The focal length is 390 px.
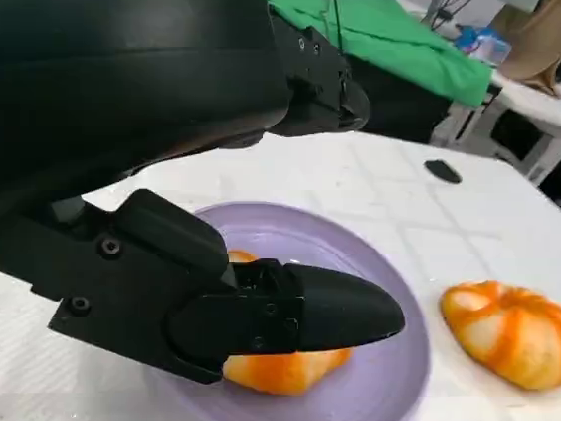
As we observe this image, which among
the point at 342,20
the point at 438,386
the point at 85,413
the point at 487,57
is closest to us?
the point at 85,413

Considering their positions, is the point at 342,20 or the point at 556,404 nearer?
the point at 556,404

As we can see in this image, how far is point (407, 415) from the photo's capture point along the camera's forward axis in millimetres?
213

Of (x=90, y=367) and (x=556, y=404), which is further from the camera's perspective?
(x=556, y=404)

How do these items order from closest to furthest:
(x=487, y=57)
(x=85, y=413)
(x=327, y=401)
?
(x=85, y=413), (x=327, y=401), (x=487, y=57)

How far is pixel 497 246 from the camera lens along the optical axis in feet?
1.47

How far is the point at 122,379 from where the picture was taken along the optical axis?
214 mm

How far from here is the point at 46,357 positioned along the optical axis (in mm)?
213

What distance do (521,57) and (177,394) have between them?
1.15m

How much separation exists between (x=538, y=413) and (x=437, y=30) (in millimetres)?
1295

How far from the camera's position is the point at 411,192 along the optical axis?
0.49m

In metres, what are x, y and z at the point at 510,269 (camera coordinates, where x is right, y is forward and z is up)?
(0.253, 0.416, -0.064)

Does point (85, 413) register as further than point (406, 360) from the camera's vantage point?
No

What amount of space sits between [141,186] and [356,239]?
7.60 inches

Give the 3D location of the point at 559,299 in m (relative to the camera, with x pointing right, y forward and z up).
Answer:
(0.295, 0.397, -0.094)

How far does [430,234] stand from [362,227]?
0.09 m

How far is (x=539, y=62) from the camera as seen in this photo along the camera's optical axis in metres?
0.95

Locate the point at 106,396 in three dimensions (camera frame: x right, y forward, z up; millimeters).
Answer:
(-91, 205, -98)

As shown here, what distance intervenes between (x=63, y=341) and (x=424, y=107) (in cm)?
73.0

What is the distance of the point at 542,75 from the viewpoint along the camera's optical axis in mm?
965

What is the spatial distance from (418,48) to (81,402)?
2.475 feet

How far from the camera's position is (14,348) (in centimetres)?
21.2

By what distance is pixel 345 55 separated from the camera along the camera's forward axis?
27.35 inches
